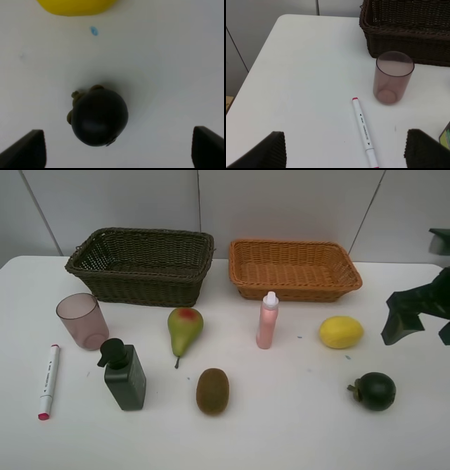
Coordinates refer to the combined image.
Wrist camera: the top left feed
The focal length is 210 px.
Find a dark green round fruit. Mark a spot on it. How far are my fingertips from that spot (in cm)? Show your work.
Where the fingertips would meet: at (120, 139), depth ≈ 12.0 cm
Dark green round fruit: at (99, 117), depth ≈ 21.2 cm
Forward = object depth − fingertip depth = 21.2 − 12.0 = 9.2 cm
Right of the fingertips ≈ -1.7 cm
Down from the fingertips ≈ 0.1 cm
Straight-line distance = √(forward² + right² + down²) = √(9.2² + (-1.7)² + 0.1²) = 9.4 cm
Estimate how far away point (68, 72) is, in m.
0.259
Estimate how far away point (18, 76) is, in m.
0.259
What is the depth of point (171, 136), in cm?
27.7
